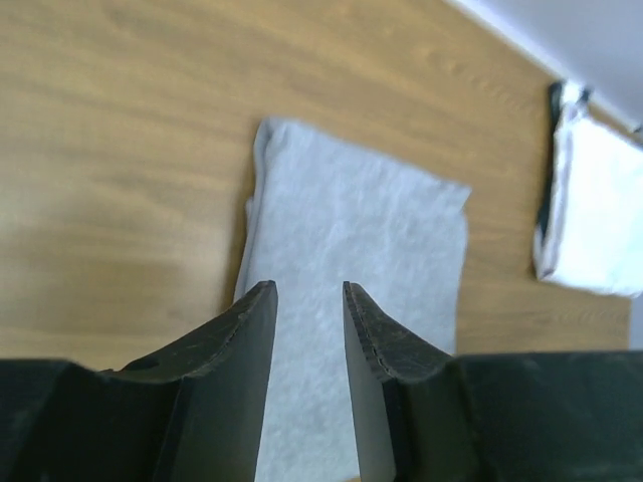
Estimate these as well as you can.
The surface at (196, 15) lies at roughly 24.3 centimetres from the camera.
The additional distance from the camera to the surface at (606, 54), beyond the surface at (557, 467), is 42.4 centimetres.
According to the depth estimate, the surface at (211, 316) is 11.0 centimetres from the camera.
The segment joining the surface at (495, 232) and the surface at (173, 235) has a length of 32.6 centimetres.
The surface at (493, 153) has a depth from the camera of 41.2 centimetres.
